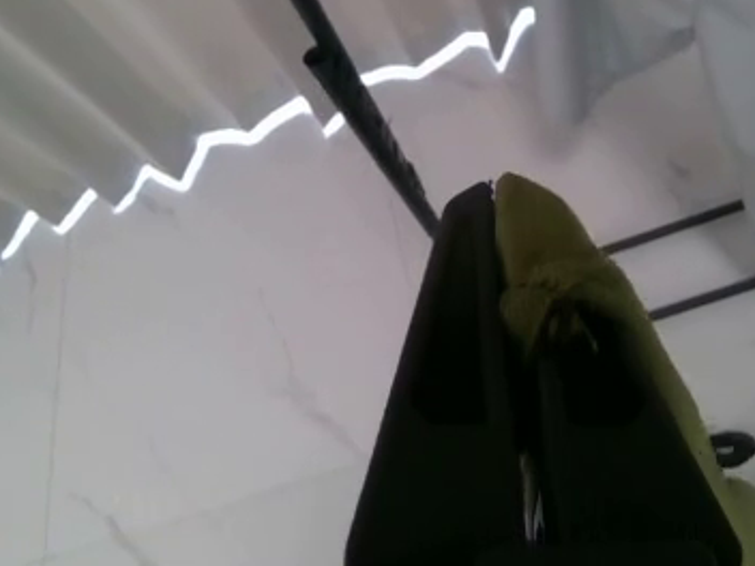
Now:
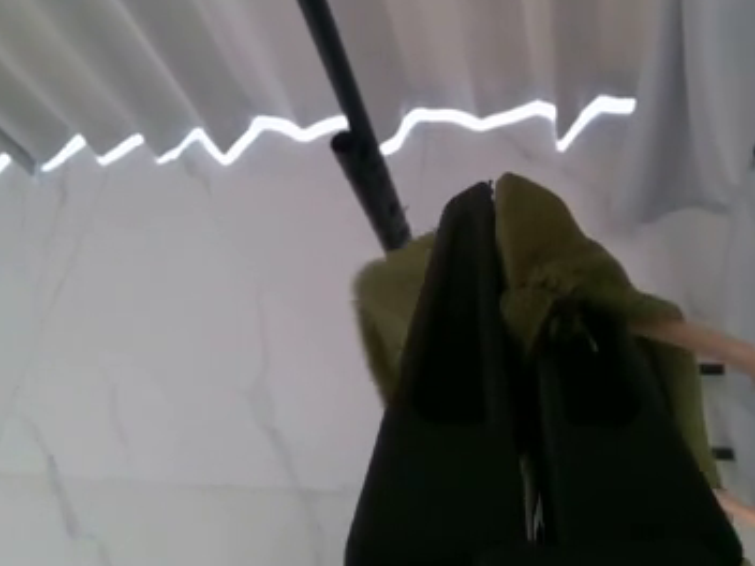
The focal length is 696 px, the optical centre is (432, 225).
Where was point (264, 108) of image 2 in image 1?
[206, 123]
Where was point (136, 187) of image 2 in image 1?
[103, 242]
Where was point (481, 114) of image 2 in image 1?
[415, 62]
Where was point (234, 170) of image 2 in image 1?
[195, 192]
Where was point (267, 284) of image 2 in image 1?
[265, 285]
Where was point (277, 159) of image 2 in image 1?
[234, 168]
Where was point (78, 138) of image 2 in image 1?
[29, 214]
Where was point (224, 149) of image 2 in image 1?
[178, 176]
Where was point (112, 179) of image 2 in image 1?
[76, 242]
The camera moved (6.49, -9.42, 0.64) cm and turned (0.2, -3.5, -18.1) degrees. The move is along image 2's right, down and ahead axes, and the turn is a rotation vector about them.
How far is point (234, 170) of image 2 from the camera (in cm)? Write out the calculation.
In image 1: (195, 192)
Lens distortion: small
Without the rotation = (195, 192) rotated by (-0.2, 3.5, 18.1) degrees = (262, 131)
Disparity in y = 131 - 170 = -39 px
Pixels from centre = 131 - 225 = -94 px
Depth = (focal length × move down - pixels from centre × move ahead) / disparity = (696 × (-9.42) - (-94) × 0.64) / (-39) = (-6556.32 - (-60.16)) / (-39) = -6496.16 / (-39) = 166.6 cm
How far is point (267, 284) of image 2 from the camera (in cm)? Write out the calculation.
In image 1: (265, 285)
Lens distortion: small
Without the rotation = (265, 285) rotated by (-0.2, 3.5, 18.1) degrees = (298, 239)
Disparity in y = 239 - 284 = -45 px
Pixels from centre = 239 - 225 = 14 px
Depth = (focal length × move down - pixels from centre × move ahead) / disparity = (696 × (-9.42) - 14 × 0.64) / (-45) = (-6556.32 - 8.96) / (-45) = -6565.28 / (-45) = 145.9 cm
